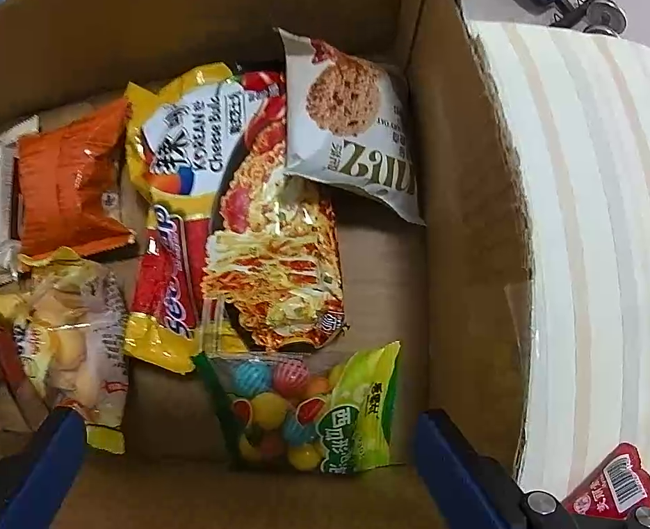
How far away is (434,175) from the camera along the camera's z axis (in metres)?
0.196

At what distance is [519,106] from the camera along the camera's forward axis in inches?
9.47

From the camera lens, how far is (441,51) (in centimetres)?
15.7

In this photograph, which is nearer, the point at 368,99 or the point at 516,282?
the point at 516,282

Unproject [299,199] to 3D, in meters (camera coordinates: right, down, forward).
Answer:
(-0.011, -0.029, 0.192)

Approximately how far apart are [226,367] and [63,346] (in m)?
0.081

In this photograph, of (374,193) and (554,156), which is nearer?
(374,193)

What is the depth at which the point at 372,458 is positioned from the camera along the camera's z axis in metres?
0.190

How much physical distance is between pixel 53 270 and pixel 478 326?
0.203 meters

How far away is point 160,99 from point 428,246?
0.168m

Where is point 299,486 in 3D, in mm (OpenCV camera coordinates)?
(-8, 101, 178)

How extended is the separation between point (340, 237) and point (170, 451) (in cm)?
15.2

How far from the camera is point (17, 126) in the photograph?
0.756 feet

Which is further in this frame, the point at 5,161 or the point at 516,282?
the point at 5,161

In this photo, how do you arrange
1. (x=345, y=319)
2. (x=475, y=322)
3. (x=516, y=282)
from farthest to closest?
(x=345, y=319) > (x=475, y=322) > (x=516, y=282)

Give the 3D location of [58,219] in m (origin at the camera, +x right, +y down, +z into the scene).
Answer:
(-0.145, -0.027, 0.202)

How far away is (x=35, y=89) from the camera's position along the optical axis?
0.220 meters

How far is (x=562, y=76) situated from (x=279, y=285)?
24.1 cm

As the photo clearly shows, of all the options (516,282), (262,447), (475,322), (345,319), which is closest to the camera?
(516,282)

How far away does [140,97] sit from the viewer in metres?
0.223

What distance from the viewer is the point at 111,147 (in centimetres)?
21.6

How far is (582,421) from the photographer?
0.695ft

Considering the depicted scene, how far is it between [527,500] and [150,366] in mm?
205
